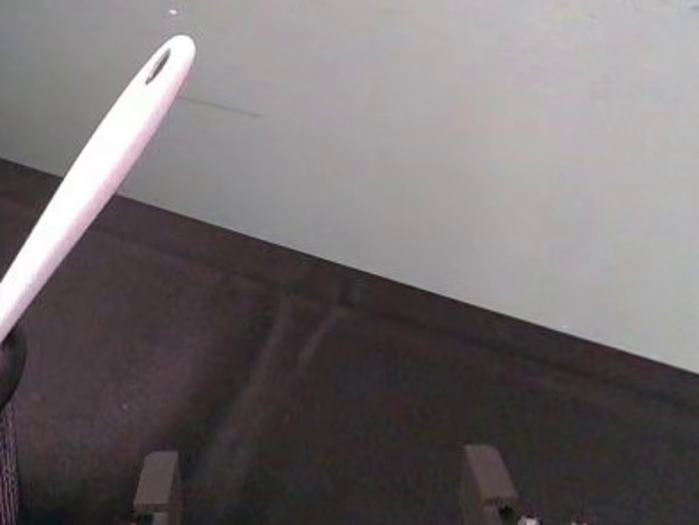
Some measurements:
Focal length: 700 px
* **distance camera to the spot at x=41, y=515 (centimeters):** 26.3
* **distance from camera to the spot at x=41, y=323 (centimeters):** 33.9
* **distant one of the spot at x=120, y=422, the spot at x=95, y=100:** spot at x=95, y=100
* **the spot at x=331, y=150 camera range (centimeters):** 71.9
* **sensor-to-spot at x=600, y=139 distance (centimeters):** 64.4
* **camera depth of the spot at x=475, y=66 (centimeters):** 63.9
